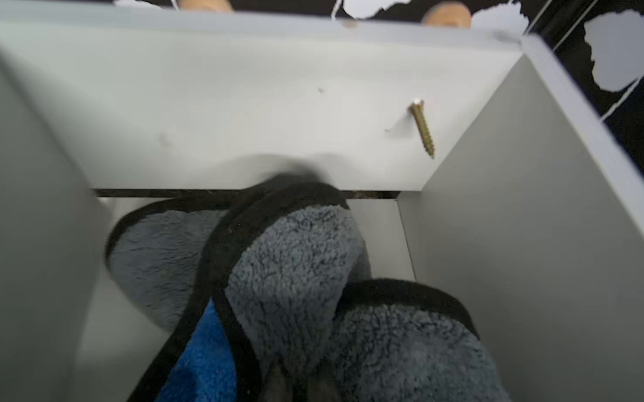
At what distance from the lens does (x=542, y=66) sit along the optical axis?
10.7cm

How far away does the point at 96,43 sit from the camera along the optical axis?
8.5cm

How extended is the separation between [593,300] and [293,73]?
0.114 metres

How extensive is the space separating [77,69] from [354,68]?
0.307ft

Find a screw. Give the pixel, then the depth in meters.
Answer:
(423, 130), 0.123 meters

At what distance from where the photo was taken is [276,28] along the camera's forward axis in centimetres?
9.4

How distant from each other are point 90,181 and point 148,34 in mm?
85

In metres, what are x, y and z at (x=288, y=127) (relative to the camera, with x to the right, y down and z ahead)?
(-0.015, -0.029, 0.123)

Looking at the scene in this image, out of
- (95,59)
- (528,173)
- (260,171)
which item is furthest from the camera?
(260,171)

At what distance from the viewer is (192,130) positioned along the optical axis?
0.383 feet

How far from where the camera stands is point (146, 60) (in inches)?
3.61

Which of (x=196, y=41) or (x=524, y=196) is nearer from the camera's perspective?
(x=196, y=41)

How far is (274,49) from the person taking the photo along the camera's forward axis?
96mm

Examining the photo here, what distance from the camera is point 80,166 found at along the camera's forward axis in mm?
124

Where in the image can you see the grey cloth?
[289, 270]

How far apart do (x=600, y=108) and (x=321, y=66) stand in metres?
0.435

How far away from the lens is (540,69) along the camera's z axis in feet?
0.349

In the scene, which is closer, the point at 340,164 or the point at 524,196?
the point at 524,196

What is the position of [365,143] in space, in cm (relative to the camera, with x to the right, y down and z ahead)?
(1.9, -2.5, 13.8)
